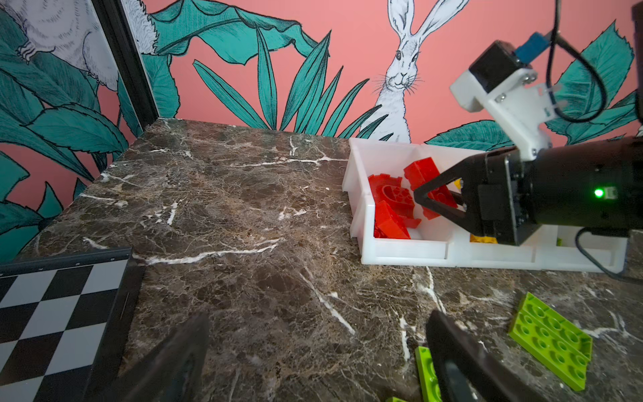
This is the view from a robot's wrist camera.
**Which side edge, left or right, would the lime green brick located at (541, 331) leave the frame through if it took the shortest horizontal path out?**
right

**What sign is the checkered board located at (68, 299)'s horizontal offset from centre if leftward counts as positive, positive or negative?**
positive

